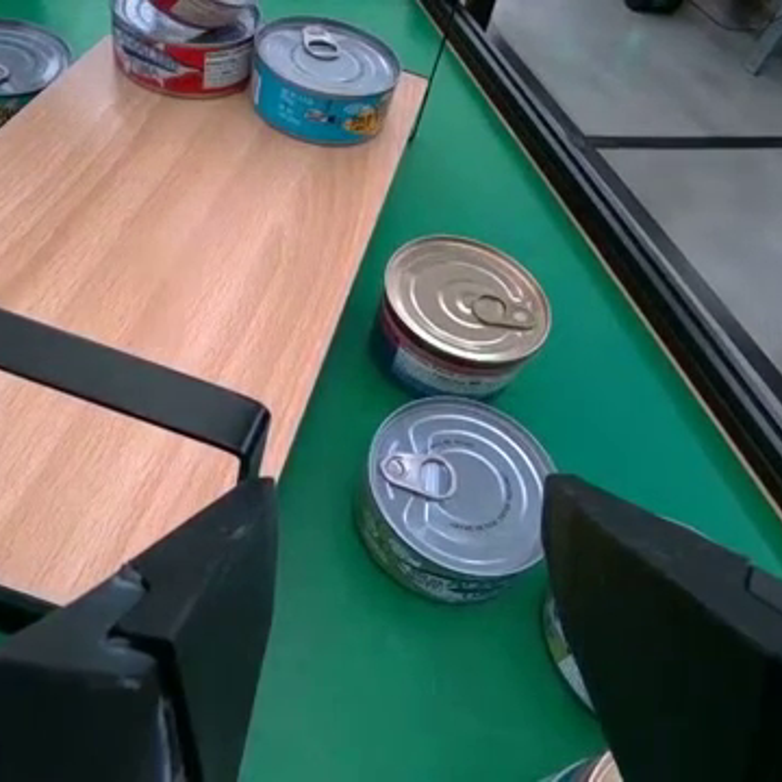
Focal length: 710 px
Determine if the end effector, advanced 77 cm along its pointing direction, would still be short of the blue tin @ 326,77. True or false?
false
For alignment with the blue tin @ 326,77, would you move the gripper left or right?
left
